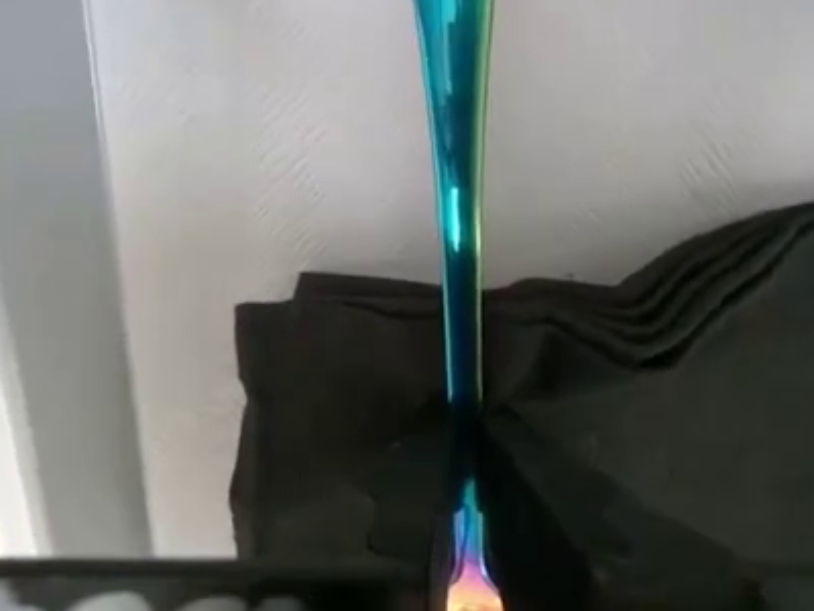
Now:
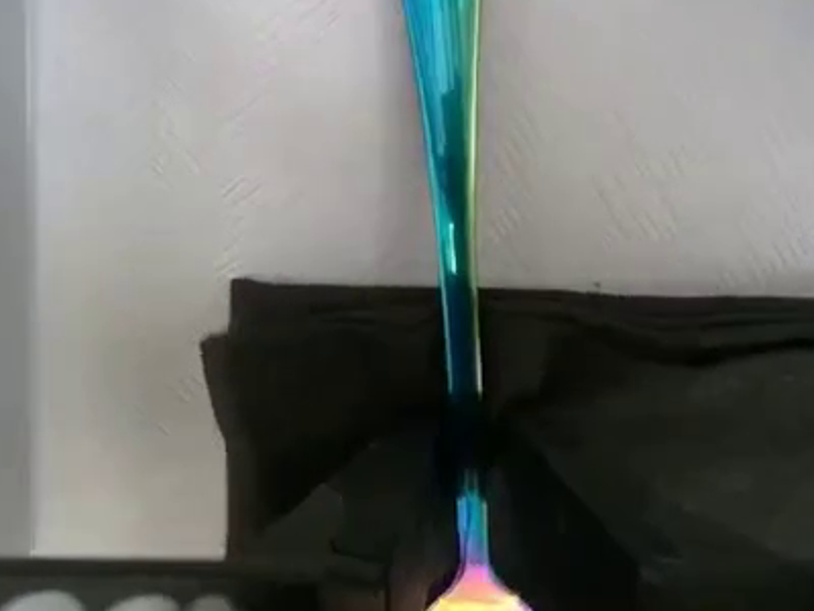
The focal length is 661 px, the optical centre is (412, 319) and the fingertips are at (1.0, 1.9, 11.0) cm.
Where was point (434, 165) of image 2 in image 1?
[435, 118]
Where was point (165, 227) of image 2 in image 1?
[219, 212]
